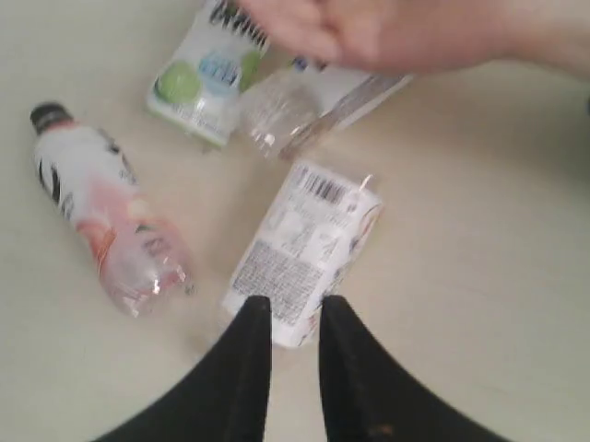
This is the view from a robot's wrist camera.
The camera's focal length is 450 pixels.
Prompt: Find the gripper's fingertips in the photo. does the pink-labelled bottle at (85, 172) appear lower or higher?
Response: In the photo, the pink-labelled bottle at (85, 172) appears higher than the gripper's fingertips.

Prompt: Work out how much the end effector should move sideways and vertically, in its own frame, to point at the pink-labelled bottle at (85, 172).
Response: The gripper should go 157 millimeters left and 26 millimeters down.

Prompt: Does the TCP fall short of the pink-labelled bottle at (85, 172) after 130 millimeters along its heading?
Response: Yes

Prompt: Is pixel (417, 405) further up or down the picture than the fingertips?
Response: Pixel (417, 405) is further down in the picture.

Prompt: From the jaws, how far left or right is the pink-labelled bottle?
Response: For the pink-labelled bottle: 157 millimeters left.

